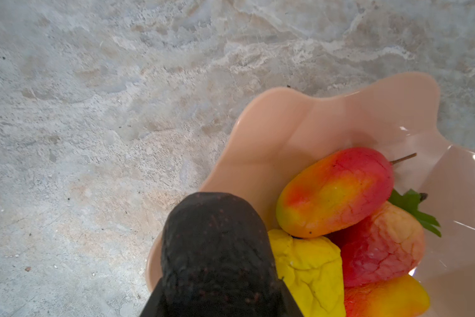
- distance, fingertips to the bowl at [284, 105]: 9.6 cm.
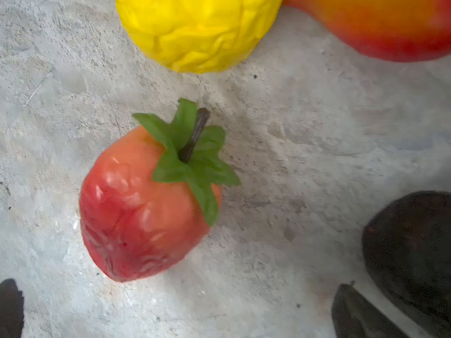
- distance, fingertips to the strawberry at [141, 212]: 2.9 cm.
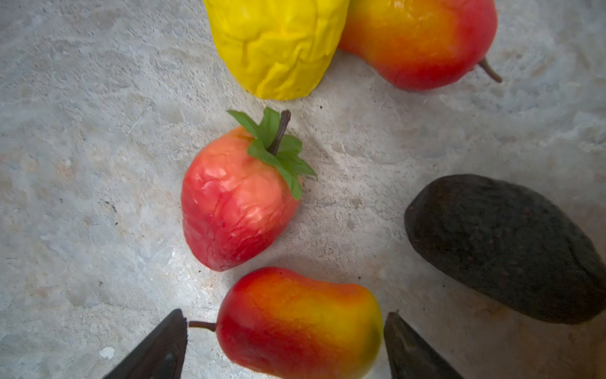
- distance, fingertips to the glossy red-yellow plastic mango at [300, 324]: 0.4 cm.
